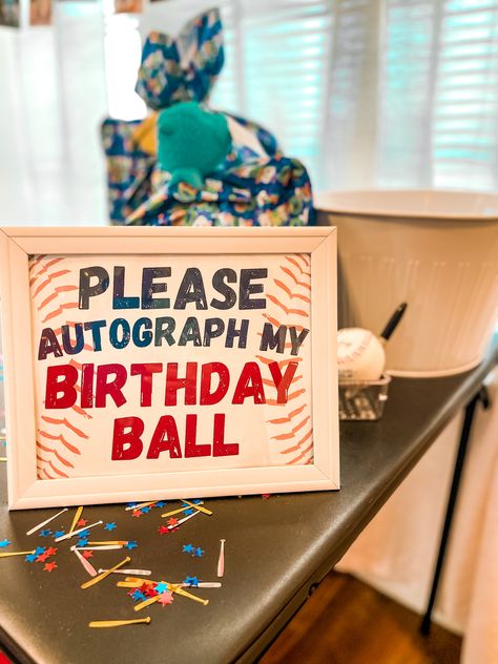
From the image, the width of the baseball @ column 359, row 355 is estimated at 7.1 cm.
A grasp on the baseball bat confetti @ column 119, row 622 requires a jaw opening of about 0.5 cm.
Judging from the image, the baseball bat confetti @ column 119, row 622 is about 5.3 cm long.
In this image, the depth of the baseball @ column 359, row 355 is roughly 99.4 cm.
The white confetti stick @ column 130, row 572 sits 73.5 cm from the camera.
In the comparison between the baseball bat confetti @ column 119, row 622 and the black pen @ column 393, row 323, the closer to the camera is the baseball bat confetti.
